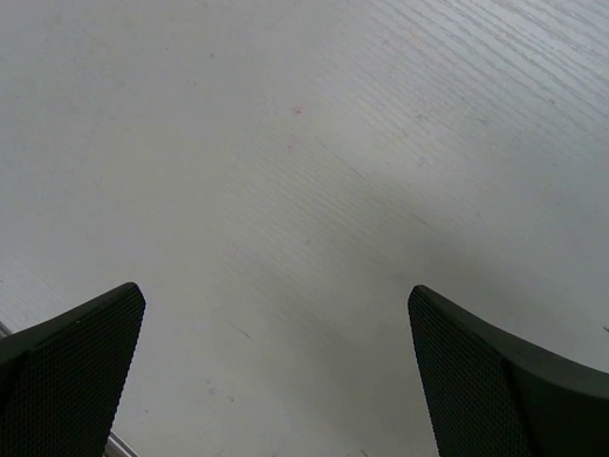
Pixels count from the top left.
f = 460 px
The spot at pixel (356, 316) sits 0.279 metres from the camera.
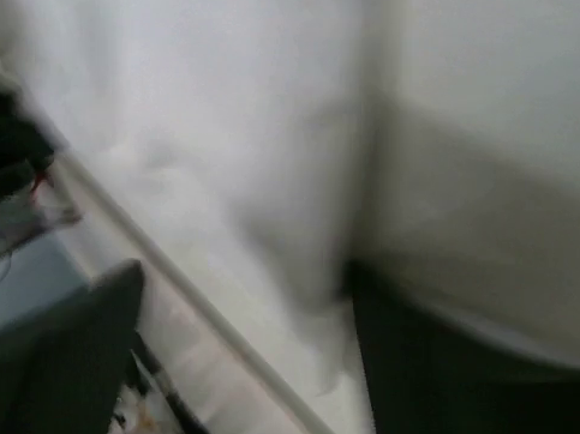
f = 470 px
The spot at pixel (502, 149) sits 0.085 metres from the camera.
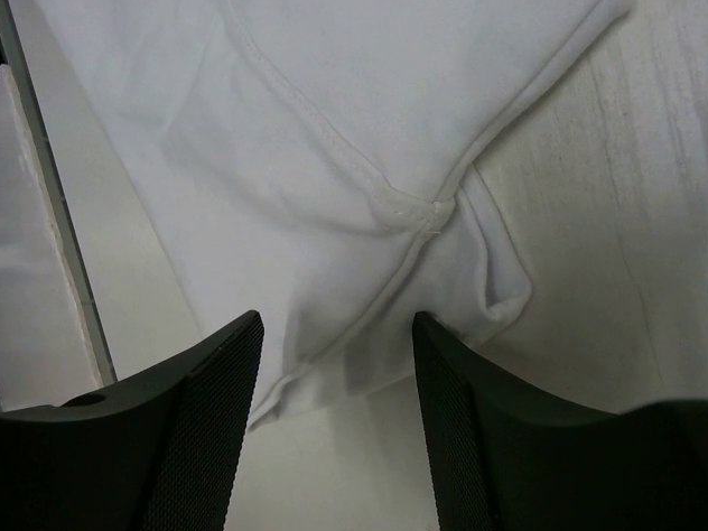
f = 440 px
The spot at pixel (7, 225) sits 0.486 metres from the camera.
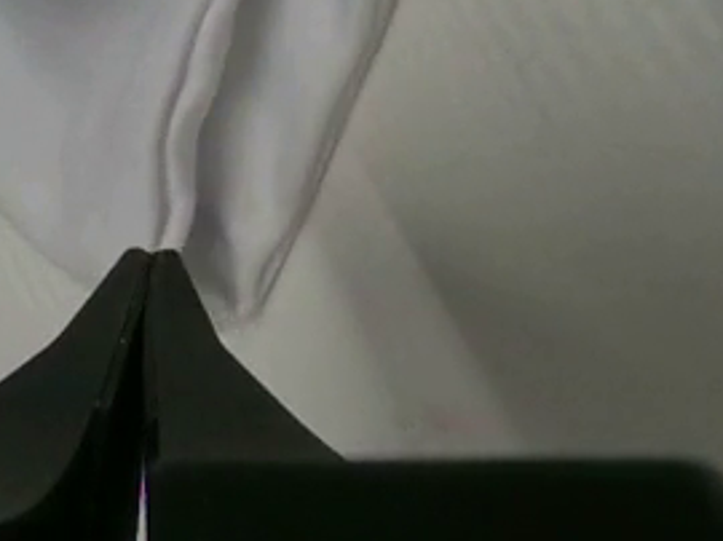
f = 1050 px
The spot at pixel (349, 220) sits 0.198 metres from the camera.
